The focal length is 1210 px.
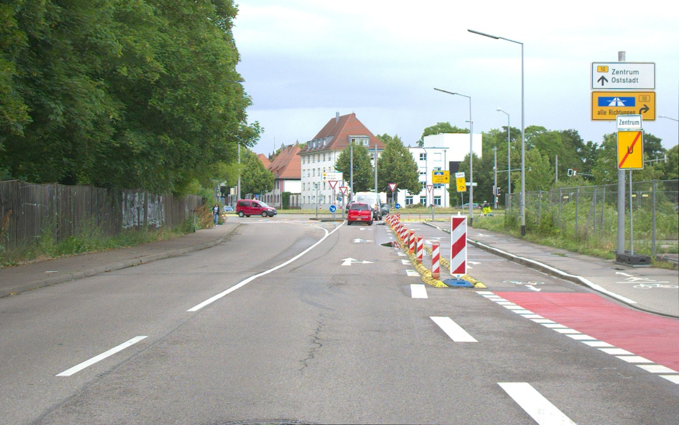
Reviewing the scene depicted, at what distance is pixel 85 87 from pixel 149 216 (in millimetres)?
20436

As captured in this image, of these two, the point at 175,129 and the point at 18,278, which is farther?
the point at 175,129

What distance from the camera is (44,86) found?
25270mm

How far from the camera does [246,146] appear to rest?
51.3 m

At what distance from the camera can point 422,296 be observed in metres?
18.8

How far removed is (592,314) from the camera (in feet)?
53.7

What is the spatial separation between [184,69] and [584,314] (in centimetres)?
2320

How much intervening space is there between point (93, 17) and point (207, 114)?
40.6 feet

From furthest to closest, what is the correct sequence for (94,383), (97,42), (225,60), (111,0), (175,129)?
(225,60) → (175,129) → (97,42) → (111,0) → (94,383)

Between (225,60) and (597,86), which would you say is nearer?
(597,86)

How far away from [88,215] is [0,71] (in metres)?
17.9

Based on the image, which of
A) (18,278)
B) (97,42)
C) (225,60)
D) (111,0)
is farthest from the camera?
(225,60)

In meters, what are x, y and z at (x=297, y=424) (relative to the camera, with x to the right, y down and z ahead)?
(-0.26, 1.42, 8.04)

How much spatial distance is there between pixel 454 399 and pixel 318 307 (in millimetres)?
7641

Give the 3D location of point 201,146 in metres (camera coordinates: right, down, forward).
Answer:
(-4.62, -2.08, 41.15)

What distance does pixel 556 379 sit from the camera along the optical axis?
33.1 ft

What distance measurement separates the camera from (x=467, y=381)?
9.87 metres

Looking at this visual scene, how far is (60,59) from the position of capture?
87.3 ft

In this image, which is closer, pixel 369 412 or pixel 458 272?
pixel 369 412

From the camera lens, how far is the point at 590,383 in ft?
32.7

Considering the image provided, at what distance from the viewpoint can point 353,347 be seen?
478 inches

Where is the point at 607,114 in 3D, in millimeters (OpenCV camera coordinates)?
(6645, -2299, 29838)

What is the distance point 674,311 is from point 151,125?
23.7 meters
